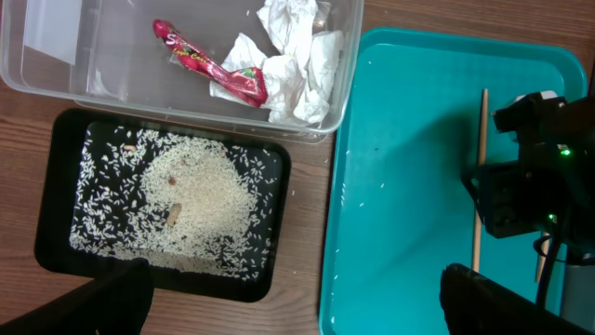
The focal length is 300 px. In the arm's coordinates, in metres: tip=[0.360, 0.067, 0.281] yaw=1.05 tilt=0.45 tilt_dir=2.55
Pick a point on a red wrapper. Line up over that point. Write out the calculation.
Red wrapper: pixel (243, 82)
Where the gripper would land: (289, 193)
Error right in the image ≈ -0.054 m
Error up in the image ≈ 0.128 m
Image right, in the arm's axes = (cos(yaw), sin(yaw)) = (cos(1.05), sin(1.05)) = (0.498, 0.867)
Image up, in the arm's axes = (-sin(yaw), cos(yaw)) = (-0.867, 0.498)
Move = error right × image right + error up × image up = -0.054 × (0.498, 0.867) + 0.128 × (-0.867, 0.498) = (-0.138, 0.017) m
New position = tip + move = (0.360, 0.067) + (-0.138, 0.017) = (0.222, 0.084) m
Length of the move = √((-0.138)² + 0.017²) = 0.139 m
Lined up already (within 0.02 m)? 0.139 ≥ 0.02, so no
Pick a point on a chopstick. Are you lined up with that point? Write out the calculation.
Chopstick: pixel (484, 92)
Where the gripper would land: (289, 193)
Error right in the image ≈ 0.247 m
Error up in the image ≈ 0.132 m
Image right, in the arm's axes = (cos(yaw), sin(yaw)) = (cos(1.05), sin(1.05)) = (0.498, 0.867)
Image up, in the arm's axes = (-sin(yaw), cos(yaw)) = (-0.867, 0.498)
Move = error right × image right + error up × image up = 0.247 × (0.498, 0.867) + 0.132 × (-0.867, 0.498) = (0.009, 0.280) m
New position = tip + move = (0.360, 0.067) + (0.009, 0.280) = (0.369, 0.347) m
Length of the move = √(0.009² + 0.280²) = 0.280 m
Lined up (within 0.02 m)? 0.280 ≥ 0.02, so no
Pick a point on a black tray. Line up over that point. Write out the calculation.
Black tray: pixel (62, 260)
Where the gripper would land: (289, 193)
Error right in the image ≈ -0.281 m
Error up in the image ≈ -0.084 m
Image right, in the arm's axes = (cos(yaw), sin(yaw)) = (cos(1.05), sin(1.05)) = (0.498, 0.867)
Image up, in the arm's axes = (-sin(yaw), cos(yaw)) = (-0.867, 0.498)
Move = error right × image right + error up × image up = -0.281 × (0.498, 0.867) + (-0.084) × (-0.867, 0.498) = (-0.067, -0.285) m
New position = tip + move = (0.360, 0.067) + (-0.067, -0.285) = (0.293, -0.218) m
Length of the move = √((-0.067)² + (-0.285)²) = 0.293 m
Lined up already (within 0.02 m)? 0.293 ≥ 0.02, so no
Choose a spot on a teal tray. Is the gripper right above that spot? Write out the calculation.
Teal tray: pixel (400, 229)
Where the gripper would land: (289, 193)
Error right in the image ≈ 0.141 m
Error up in the image ≈ -0.045 m
Image right, in the arm's axes = (cos(yaw), sin(yaw)) = (cos(1.05), sin(1.05)) = (0.498, 0.867)
Image up, in the arm's axes = (-sin(yaw), cos(yaw)) = (-0.867, 0.498)
Move = error right × image right + error up × image up = 0.141 × (0.498, 0.867) + (-0.045) × (-0.867, 0.498) = (0.109, 0.100) m
New position = tip + move = (0.360, 0.067) + (0.109, 0.100) = (0.469, 0.167) m
Length of the move = √(0.109² + 0.100²) = 0.148 m
Lined up (within 0.02 m)? 0.148 ≥ 0.02, so no
